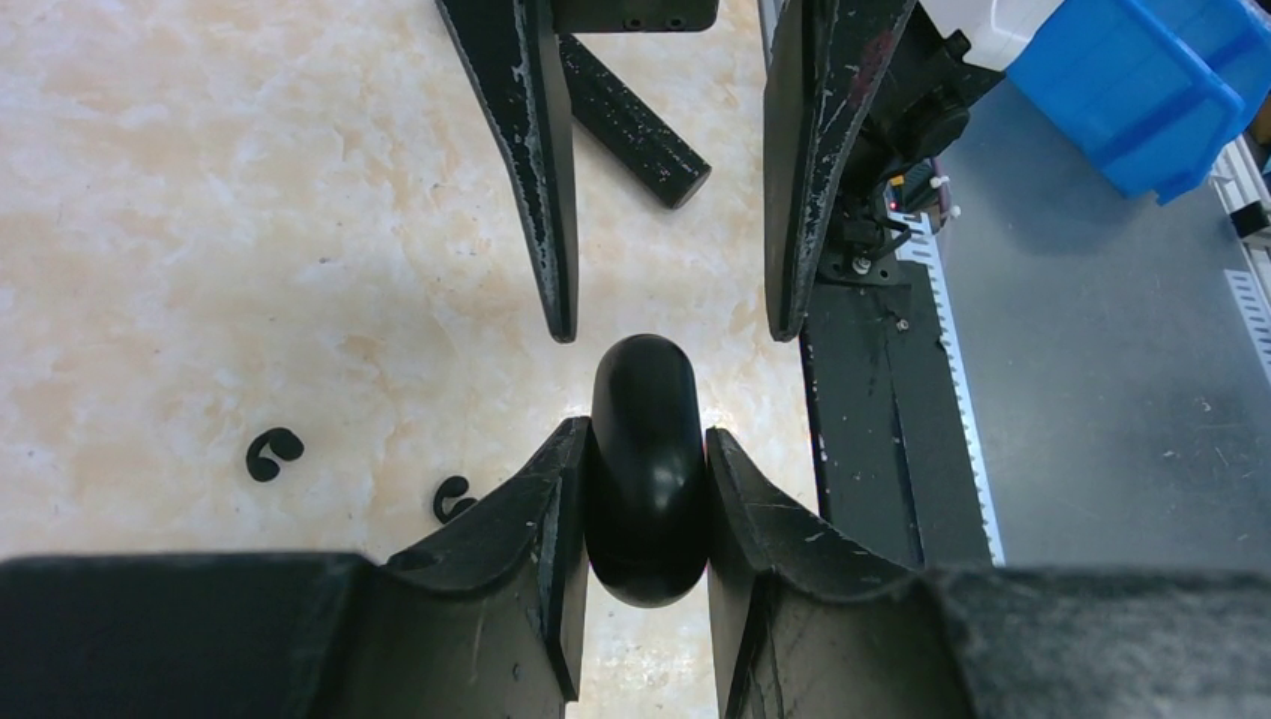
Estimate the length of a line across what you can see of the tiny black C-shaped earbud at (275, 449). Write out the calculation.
Actual span ≈ 2.6 cm
Edges: (249, 471), (293, 435)
Span in the image = √((293 - 249)² + (471 - 435)²) = 57 px
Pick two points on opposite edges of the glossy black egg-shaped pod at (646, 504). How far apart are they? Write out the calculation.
Actual span ≈ 5.8 cm
Edges: (646, 334), (646, 607)
Span in the image = 607 - 334 = 273 px
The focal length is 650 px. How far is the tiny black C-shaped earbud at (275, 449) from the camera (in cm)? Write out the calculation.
Depth = focal length × actual span / span in the image = 650 × 2.6 / 57 = 29.6 cm
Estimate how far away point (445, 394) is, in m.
0.362
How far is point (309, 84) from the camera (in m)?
0.408
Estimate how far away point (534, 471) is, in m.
0.111
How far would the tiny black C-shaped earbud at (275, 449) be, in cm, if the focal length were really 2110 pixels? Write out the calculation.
Depth = focal length × actual span / span in the image = 2110 × 2.6 / 57 = 96.2 cm
